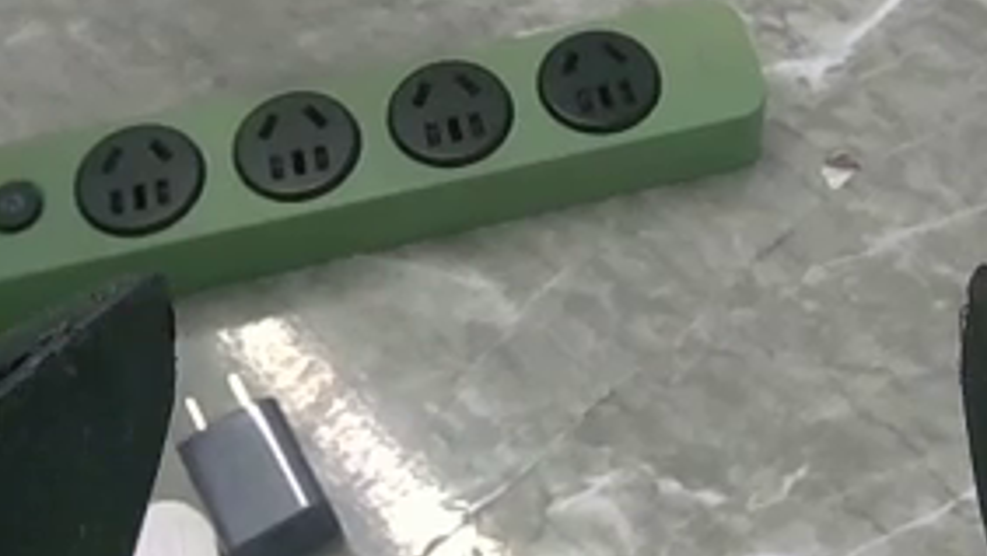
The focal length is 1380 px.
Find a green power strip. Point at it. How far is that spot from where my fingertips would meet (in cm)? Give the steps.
Where the fingertips would meet: pixel (557, 309), depth ≈ 14.9 cm
Green power strip: pixel (250, 183), depth ≈ 38.8 cm
Forward = object depth − fingertip depth = 38.8 − 14.9 = 23.9 cm
Right of the fingertips ≈ -9.5 cm
Down from the fingertips ≈ -0.6 cm
Distance = √(forward² + right² + down²) = √(23.9² + (-9.5)² + (-0.6)²) = 25.7 cm
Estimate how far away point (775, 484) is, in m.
0.372
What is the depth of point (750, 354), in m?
0.393
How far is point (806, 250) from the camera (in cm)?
41.2
